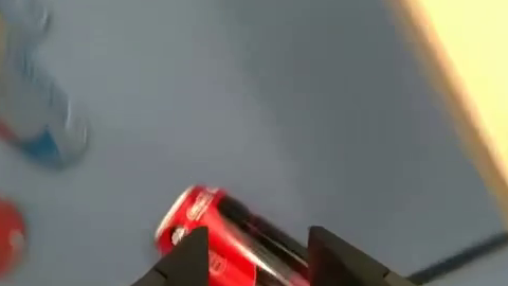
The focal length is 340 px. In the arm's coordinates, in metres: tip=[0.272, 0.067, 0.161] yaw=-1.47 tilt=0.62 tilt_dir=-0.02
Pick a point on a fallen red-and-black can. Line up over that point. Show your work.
Fallen red-and-black can: at (241, 268)
Spot straight below the gripper: (236, 254)
Offset right in the picture ≈ 0.003 m
Offset up in the picture ≈ -0.006 m
Picture right, in the arm's axes = (cos(yaw), sin(yaw)) = (cos(-1.47), sin(-1.47)) = (0.101, -0.995)
Picture up, in the arm's axes = (-sin(yaw), cos(yaw)) = (0.995, 0.101)
Move = offset right × picture right + offset up × picture up = 0.003 × (0.101, -0.995) + (-0.006) × (0.995, 0.101) = (-0.006, -0.004) m
Target = tip + move = (0.272, 0.067) + (-0.006, -0.004) = (0.266, 0.063) m
Distance to move = √((-0.006)² + (-0.004)²) = 0.007 m
Lined up already (within 0.02 m)? 0.007 < 0.02, so yes
